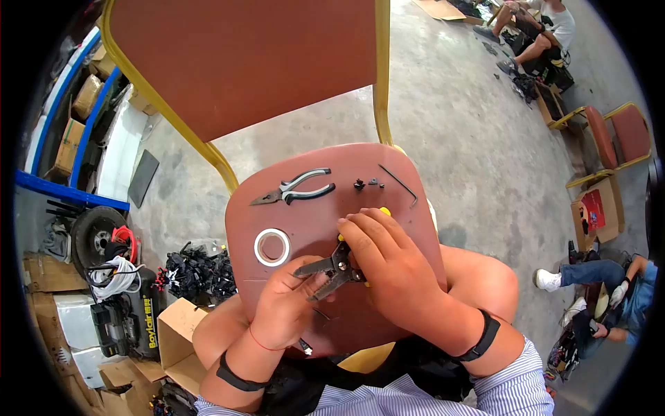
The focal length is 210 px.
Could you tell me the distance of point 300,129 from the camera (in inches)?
34.33

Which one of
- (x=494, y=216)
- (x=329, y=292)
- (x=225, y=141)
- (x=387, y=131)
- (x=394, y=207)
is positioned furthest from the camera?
(x=225, y=141)

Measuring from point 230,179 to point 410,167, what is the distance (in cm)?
38.9

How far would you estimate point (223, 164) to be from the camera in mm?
412

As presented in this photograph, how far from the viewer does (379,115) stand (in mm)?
408

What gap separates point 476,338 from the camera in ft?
0.62

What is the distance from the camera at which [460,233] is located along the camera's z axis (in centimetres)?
78.0

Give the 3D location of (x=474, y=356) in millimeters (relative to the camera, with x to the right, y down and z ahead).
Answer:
(183, 194, 190)

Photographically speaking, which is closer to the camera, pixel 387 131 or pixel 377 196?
pixel 377 196

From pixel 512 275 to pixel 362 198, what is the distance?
31.2cm

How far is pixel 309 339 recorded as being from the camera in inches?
12.92

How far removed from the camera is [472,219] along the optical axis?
2.589ft

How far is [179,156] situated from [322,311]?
1.14 m

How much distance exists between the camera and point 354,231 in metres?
0.22

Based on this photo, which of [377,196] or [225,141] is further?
[225,141]

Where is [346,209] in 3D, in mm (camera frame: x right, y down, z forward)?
(15, -4, 370)

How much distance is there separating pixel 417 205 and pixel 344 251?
0.645ft

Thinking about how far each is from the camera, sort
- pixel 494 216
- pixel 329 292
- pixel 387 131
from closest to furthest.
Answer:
pixel 329 292
pixel 387 131
pixel 494 216

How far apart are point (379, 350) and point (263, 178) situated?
550mm

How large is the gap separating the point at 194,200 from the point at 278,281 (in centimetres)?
93.6

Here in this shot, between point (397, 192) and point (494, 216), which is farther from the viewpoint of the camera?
point (494, 216)

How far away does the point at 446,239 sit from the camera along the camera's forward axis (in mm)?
776

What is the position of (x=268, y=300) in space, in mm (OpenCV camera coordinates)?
(-74, 93, 202)
